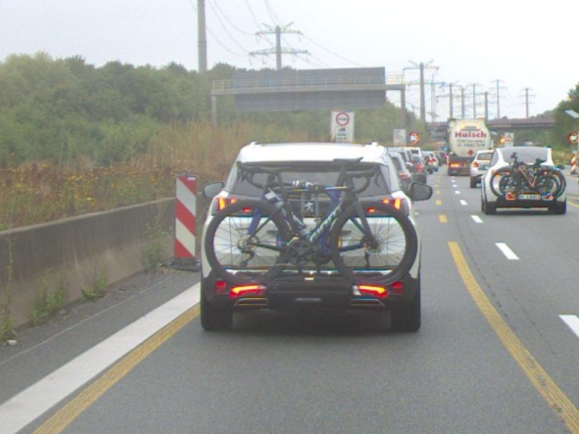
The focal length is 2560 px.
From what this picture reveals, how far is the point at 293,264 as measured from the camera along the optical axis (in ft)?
64.5

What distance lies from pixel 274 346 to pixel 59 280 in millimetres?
3852

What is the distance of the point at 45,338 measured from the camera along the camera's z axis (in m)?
20.4

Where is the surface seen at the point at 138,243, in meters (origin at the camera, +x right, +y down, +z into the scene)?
(-1.75, 0.30, 29.69)

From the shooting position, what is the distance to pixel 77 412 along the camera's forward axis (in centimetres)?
1468

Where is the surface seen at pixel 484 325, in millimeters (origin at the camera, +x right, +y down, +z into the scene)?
(1692, 933, 22157)

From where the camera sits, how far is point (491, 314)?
24.0 metres

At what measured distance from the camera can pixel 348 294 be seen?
766 inches

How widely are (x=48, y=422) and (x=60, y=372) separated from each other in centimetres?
339

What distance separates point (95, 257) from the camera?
25783 millimetres

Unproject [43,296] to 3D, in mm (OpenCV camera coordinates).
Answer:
(-2097, 680, 21917)

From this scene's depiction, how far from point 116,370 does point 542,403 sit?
11.1 ft

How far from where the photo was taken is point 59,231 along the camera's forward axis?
2344 cm

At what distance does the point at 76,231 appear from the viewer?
24804 millimetres

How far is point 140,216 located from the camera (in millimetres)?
29755
